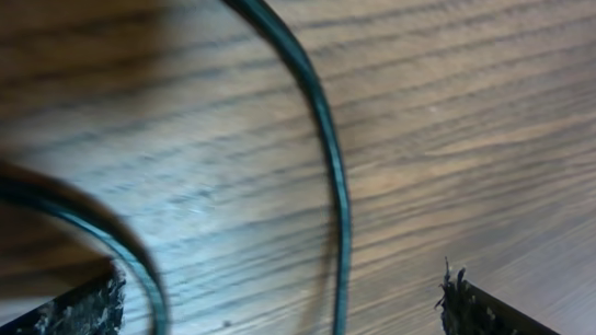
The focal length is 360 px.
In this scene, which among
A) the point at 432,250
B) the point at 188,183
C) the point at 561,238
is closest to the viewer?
the point at 188,183

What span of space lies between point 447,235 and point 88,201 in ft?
0.47

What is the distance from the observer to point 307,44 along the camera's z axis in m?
0.09

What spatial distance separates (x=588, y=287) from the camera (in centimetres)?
30.1

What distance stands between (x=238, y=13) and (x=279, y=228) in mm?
64

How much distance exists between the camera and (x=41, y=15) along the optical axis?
0.205 feet

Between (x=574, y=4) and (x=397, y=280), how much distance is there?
125 mm

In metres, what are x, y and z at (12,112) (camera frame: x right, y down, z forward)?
(-0.055, -0.011, 0.067)

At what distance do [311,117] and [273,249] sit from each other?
0.04 m

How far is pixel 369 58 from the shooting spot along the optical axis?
100mm

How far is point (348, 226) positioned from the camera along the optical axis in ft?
0.41

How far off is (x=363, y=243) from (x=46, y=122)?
0.11 meters

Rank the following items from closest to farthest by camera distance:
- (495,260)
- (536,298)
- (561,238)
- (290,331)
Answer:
(290,331), (495,260), (561,238), (536,298)

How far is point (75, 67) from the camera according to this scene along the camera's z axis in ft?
0.22

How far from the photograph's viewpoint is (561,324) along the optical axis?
31.3 cm

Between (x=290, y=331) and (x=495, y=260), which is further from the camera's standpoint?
(x=495, y=260)

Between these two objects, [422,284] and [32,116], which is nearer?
[32,116]

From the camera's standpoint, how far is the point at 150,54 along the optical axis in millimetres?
74

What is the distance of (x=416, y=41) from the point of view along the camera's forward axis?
0.10 metres

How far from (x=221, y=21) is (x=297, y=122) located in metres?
0.03

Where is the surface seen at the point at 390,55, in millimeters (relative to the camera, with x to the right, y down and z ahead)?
(26, -32, 102)

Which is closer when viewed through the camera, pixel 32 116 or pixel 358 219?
pixel 32 116

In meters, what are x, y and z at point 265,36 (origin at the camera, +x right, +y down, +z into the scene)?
(-0.008, -0.031, 0.083)
